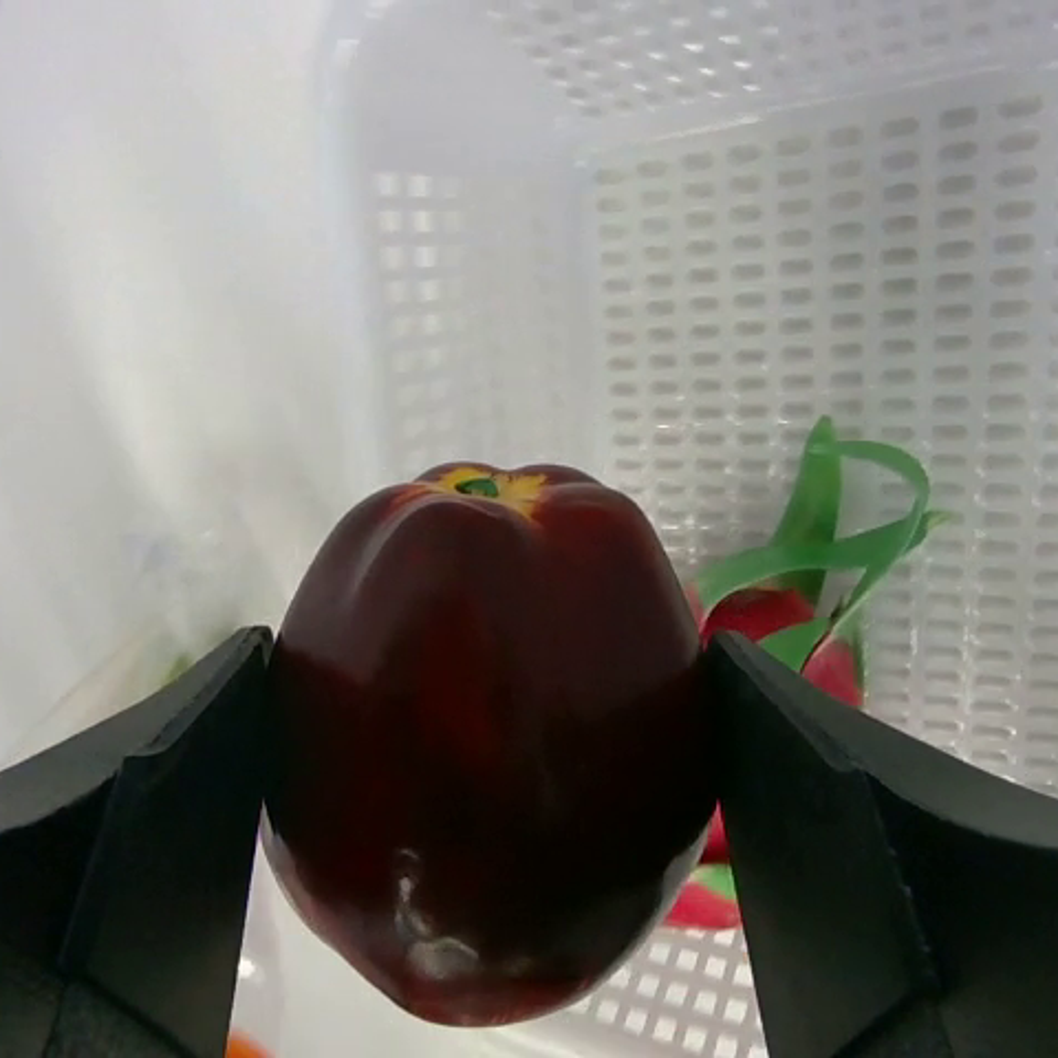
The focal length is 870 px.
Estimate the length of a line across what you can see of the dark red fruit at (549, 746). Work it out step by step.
Real size ~ 6.1 cm
Opposite edges: (277, 739), (704, 751)
Apparent size = sqrt((704 - 277)**2 + (751 - 739)**2) = 427 px
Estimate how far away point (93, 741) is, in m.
0.10
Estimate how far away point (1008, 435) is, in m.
0.27
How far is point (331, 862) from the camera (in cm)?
11.4
